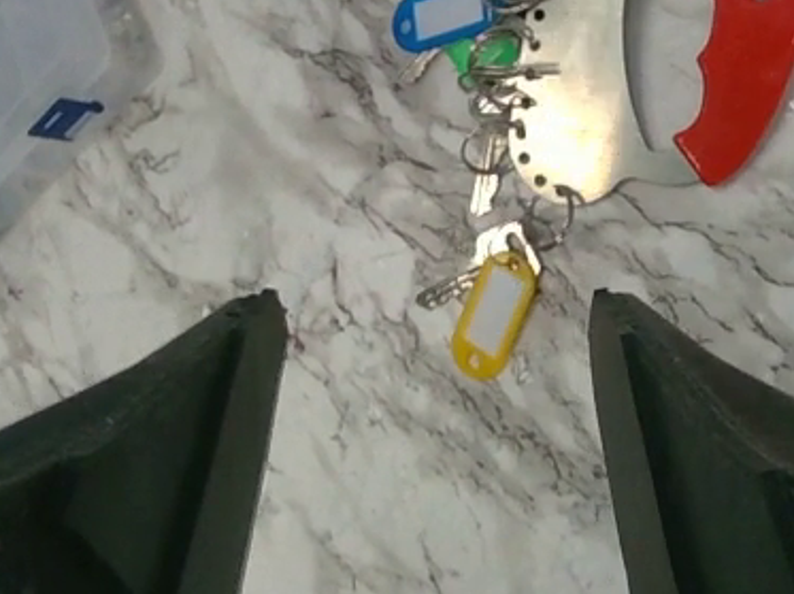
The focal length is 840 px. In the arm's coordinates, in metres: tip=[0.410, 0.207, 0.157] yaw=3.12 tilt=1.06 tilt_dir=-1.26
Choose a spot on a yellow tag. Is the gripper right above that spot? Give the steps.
Yellow tag: at (507, 282)
Going straight down, the gripper lands at: (666, 300)
Error right in the image ≈ -0.056 m
Error up in the image ≈ 0.007 m
Image right, in the arm's axes = (cos(yaw), sin(yaw)) = (cos(3.12), sin(3.12)) = (-1.000, 0.022)
Image up, in the arm's axes = (-sin(yaw), cos(yaw)) = (-0.022, -1.000)
Move = error right * image right + error up * image up = -0.056 * (-1.000, 0.022) + 0.007 * (-0.022, -1.000) = (0.056, -0.008) m
Target = tip + move = (0.410, 0.207) + (0.056, -0.008) = (0.466, 0.199) m
Length of the move = sqrt(0.056^2 + (-0.008)^2) = 0.057 m
Lined up (within 0.02 m)? 0.057 >= 0.02, so no
